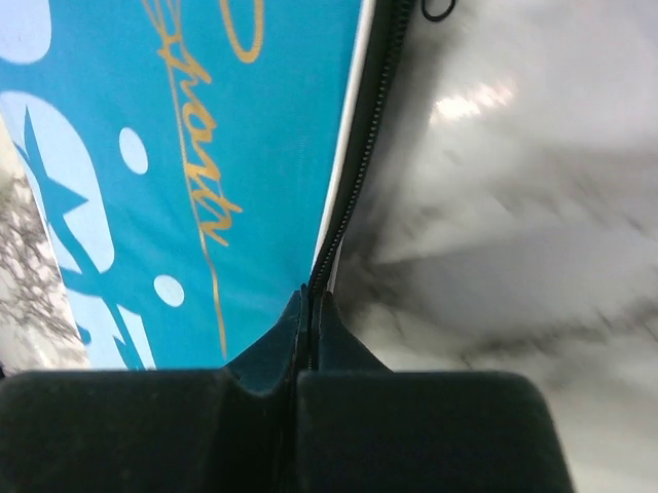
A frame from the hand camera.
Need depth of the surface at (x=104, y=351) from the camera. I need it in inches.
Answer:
approximately 12.1 inches
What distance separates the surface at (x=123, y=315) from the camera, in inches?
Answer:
approximately 10.5 inches
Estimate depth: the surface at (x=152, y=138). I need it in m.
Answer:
approximately 0.180 meters
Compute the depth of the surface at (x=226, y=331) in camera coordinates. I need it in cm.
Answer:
approximately 20.4 centimeters
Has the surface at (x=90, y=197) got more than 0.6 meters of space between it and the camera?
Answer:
no
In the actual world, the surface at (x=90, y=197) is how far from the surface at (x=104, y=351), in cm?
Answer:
approximately 13.9 centimeters
